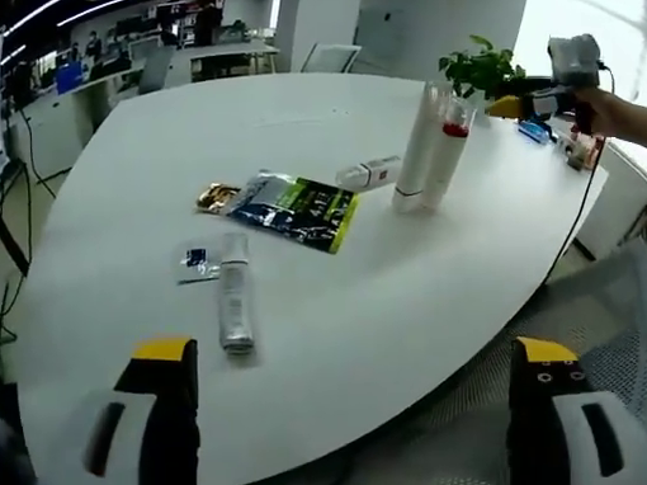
The spot at (419, 281) and the spot at (372, 428): which is further from the camera?
Answer: spot at (419, 281)
Tell me the depth offset from the spot at (556, 146) to the spot at (217, 15). Measure in inches. Roughly is fine. Digits only.
Answer: 67
The spot at (444, 99) — depth (inches)? Roughly is fine. Digits only.
Answer: 10
distance camera the spot at (505, 239)
Measure in inches. Roughly is fine. Digits only.
Answer: 14
What is the true 3D distance from the spot at (419, 281) to the spot at (505, 239) (inches)? Roughly is fine. Digits only.
Answer: 8
What depth does the camera see the spot at (237, 111) at (inches)? Roughly is fine. Digits only.
Answer: 24
